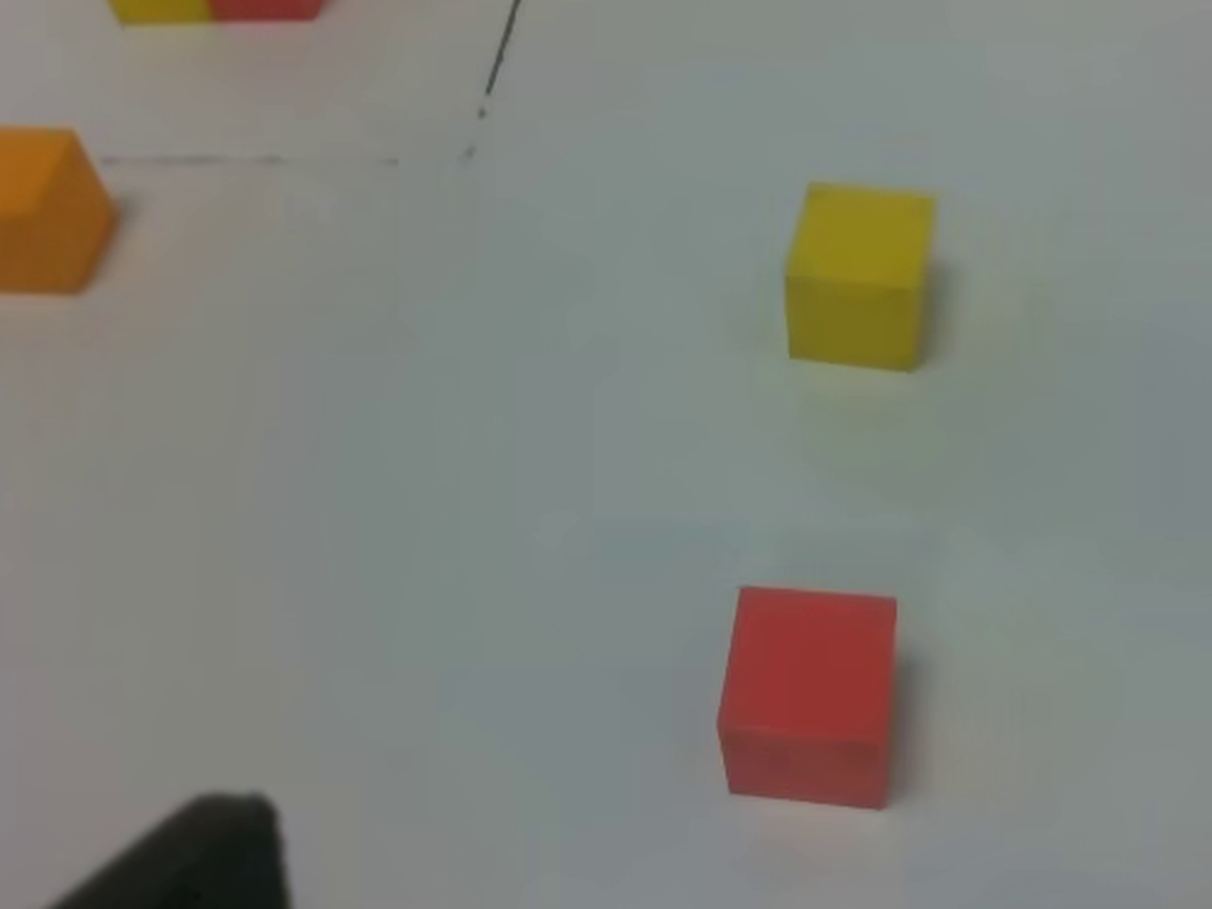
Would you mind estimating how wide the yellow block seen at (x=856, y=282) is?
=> 1.6 inches
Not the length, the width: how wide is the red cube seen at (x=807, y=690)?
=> 1.6 inches
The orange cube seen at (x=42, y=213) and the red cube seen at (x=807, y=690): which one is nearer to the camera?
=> the red cube
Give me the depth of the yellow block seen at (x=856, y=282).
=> 17.3 inches
